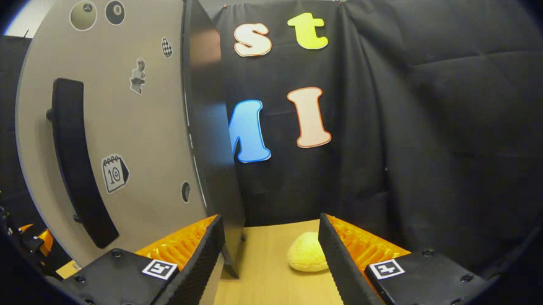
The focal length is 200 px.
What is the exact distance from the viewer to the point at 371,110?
31.57 inches

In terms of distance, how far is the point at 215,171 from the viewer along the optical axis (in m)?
0.489

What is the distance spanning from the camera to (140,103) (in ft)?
0.727

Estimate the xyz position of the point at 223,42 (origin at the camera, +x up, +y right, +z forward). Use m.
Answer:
(0.606, -0.241, 0.817)

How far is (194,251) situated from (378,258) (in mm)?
97

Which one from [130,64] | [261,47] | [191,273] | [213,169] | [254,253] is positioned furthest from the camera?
[261,47]

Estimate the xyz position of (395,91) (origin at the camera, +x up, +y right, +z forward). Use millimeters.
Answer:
(274, 510, 663)

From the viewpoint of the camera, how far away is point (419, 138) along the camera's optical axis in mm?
599

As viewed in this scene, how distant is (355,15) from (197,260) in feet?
3.888

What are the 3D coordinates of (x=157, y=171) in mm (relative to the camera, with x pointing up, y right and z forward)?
(-35, -167, 258)

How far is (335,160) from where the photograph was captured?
36.72 inches

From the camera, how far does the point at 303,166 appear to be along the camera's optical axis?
0.927 meters

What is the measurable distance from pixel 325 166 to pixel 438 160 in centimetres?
52.8

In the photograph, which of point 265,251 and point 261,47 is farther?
point 261,47

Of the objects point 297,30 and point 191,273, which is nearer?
point 191,273

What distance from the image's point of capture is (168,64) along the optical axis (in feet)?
0.961

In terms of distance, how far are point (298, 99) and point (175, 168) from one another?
709 millimetres

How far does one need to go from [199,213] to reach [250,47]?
0.850 meters

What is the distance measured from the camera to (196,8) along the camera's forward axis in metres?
0.356

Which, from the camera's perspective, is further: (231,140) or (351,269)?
(231,140)

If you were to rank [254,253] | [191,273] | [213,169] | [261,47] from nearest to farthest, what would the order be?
[191,273], [213,169], [254,253], [261,47]

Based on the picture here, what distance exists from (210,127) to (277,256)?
0.544m

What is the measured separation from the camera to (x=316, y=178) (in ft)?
3.089
